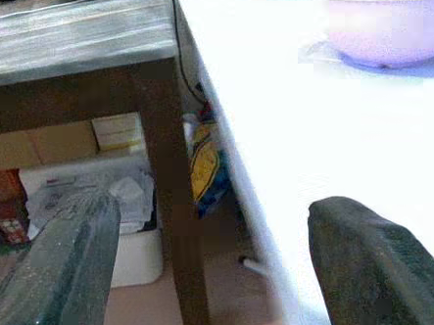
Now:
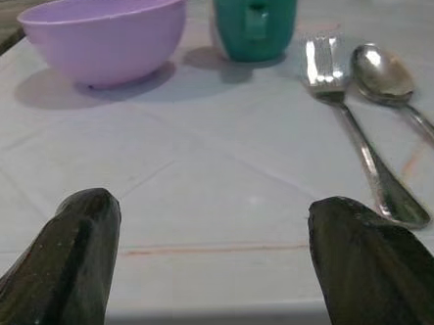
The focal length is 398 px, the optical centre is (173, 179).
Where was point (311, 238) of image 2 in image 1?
on the gripper
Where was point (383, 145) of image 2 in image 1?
out of view
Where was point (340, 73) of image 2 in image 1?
out of view
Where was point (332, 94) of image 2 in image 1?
out of view
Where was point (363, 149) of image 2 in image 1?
out of view
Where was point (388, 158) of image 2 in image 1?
out of view
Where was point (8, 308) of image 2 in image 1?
on the gripper
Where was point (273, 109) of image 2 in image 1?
out of view
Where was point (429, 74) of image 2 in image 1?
out of view
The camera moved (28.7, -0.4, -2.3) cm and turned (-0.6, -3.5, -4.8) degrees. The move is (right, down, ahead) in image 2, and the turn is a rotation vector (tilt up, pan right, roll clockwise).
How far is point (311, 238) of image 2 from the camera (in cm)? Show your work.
Same point in image 1: it moves with the camera, so can't triangulate
Depth by eye ≈ 10.6 cm
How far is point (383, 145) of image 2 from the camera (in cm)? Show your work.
Same point in image 1: out of view, so can't triangulate
Depth by eye ≈ 23.3 cm
